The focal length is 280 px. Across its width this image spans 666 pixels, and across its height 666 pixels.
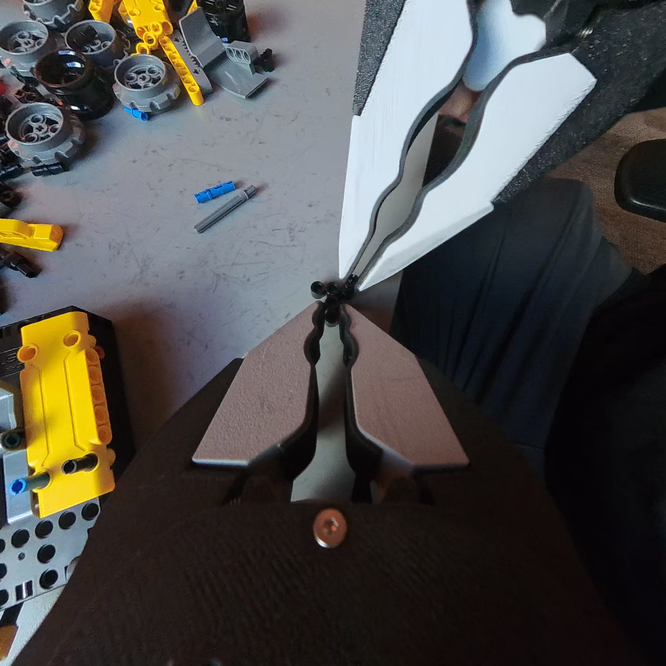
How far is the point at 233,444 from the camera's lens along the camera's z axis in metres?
0.068

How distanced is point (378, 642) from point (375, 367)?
2.44 inches

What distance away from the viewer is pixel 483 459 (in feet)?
0.213

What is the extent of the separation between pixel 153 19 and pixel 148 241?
15.4cm

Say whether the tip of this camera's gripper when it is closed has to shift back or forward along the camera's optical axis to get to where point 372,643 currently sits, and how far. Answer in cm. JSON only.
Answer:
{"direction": "back", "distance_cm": 11.4}

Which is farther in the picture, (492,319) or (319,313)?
(492,319)

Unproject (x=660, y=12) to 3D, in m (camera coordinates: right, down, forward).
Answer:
(0.090, -0.088, 0.076)

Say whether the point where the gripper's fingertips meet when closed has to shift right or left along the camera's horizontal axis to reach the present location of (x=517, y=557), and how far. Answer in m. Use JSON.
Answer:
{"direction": "right", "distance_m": 0.031}

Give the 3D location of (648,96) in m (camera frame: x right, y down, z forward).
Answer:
(0.195, -0.146, 0.172)

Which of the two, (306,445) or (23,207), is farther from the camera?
(23,207)

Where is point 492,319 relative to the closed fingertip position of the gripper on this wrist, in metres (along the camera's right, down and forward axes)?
(0.131, 0.004, 0.077)

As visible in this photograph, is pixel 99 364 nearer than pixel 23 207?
Yes

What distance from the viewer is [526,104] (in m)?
0.090

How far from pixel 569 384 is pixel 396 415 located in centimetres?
19.1

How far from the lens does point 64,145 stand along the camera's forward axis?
162mm

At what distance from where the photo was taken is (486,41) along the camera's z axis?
0.323 ft

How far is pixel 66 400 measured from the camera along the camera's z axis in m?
0.106

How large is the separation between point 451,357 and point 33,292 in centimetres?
28.5

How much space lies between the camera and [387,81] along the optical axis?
0.314ft

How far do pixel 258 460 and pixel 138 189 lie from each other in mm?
185

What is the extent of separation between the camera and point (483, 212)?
0.355ft

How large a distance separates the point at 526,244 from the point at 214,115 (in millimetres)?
249

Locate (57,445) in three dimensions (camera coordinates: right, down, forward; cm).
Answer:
(-10.0, 4.1, 10.2)

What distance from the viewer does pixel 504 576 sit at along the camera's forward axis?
4.4cm

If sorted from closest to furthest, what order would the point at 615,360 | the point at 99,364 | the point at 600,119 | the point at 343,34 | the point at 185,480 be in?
1. the point at 185,480
2. the point at 600,119
3. the point at 99,364
4. the point at 615,360
5. the point at 343,34

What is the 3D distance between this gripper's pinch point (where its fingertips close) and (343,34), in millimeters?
216

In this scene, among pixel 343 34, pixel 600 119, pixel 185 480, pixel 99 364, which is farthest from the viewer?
pixel 343 34
